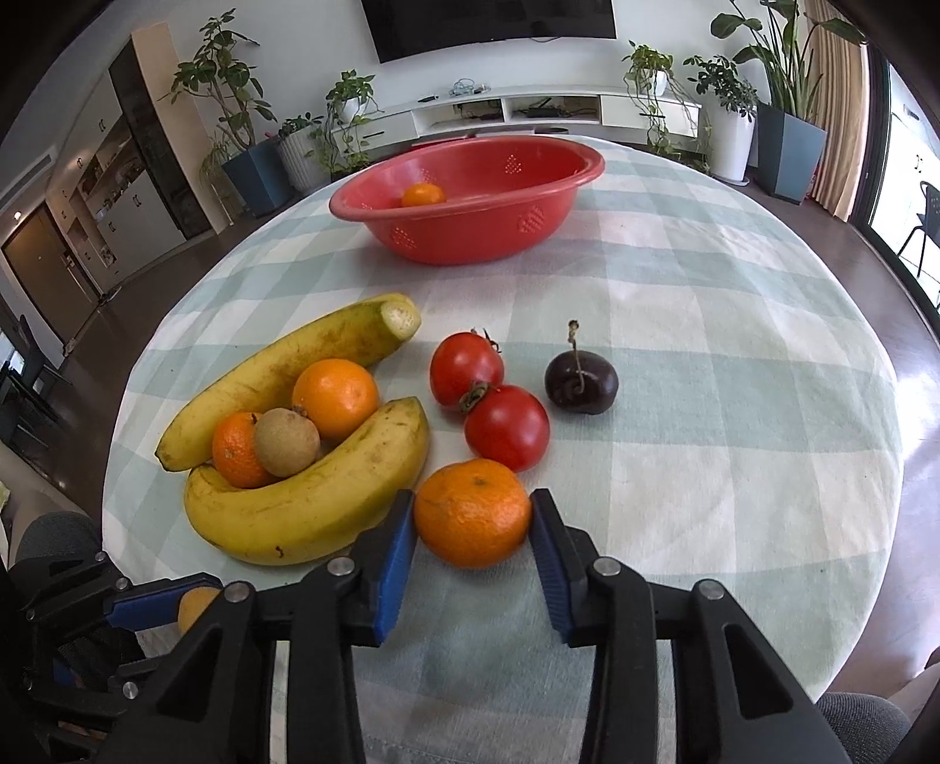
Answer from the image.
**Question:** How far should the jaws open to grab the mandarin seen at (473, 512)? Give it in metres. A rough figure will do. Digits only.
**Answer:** 0.03

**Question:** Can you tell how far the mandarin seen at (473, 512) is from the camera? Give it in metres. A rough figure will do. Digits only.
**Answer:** 0.10

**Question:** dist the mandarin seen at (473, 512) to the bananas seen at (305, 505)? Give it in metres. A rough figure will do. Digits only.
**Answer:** 0.06

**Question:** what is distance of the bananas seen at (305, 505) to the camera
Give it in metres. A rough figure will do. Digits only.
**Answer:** 0.11

